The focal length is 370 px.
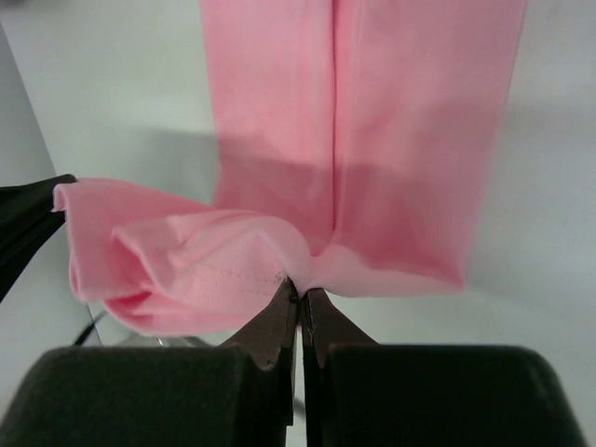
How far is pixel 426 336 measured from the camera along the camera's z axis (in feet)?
0.867

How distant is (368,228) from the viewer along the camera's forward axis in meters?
0.252

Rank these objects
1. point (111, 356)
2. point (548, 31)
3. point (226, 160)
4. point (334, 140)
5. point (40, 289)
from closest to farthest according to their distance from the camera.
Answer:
1. point (111, 356)
2. point (548, 31)
3. point (334, 140)
4. point (226, 160)
5. point (40, 289)

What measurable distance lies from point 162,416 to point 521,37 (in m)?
0.205

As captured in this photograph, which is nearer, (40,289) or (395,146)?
(395,146)

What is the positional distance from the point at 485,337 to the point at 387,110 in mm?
157

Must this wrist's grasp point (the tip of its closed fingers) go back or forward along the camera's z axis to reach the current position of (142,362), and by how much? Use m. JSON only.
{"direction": "back", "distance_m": 0.113}

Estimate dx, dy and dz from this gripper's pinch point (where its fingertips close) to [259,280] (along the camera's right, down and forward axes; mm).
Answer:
(-14, 2, 20)

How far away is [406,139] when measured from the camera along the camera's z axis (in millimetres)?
215

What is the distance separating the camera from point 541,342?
8.48 inches

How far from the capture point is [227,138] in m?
0.307

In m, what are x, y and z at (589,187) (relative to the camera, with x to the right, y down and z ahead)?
(0.140, -0.017, 0.172)

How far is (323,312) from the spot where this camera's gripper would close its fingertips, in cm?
4.8

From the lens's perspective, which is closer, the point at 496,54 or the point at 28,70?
the point at 496,54

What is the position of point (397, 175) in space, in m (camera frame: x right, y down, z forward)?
(0.063, -0.030, 0.227)

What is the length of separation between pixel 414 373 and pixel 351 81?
21.3cm

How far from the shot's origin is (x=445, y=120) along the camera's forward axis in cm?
19.9

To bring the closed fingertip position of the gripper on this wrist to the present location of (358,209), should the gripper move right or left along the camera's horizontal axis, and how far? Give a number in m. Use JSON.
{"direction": "right", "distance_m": 0.045}

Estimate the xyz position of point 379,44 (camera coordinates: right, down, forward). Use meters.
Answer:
(0.047, -0.100, 0.204)

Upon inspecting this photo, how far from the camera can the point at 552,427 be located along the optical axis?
0.099 feet

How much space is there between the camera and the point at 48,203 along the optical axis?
21.1cm

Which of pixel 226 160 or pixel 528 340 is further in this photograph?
pixel 226 160

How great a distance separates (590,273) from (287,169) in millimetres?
195

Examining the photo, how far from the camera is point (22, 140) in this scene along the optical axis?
693 mm

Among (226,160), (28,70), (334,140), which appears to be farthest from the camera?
(28,70)

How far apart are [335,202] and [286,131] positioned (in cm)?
6.2

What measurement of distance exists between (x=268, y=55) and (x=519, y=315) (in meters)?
0.232
